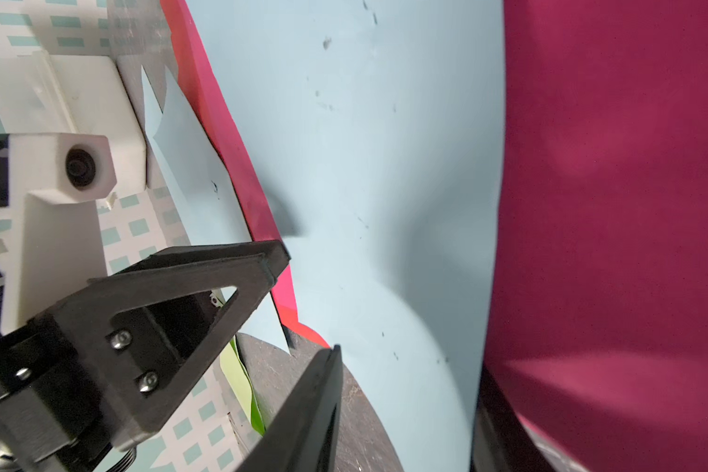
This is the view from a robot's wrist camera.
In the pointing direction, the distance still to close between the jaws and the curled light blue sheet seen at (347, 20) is 29 millimeters.
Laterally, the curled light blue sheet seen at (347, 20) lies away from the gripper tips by 12 millimeters to the left.
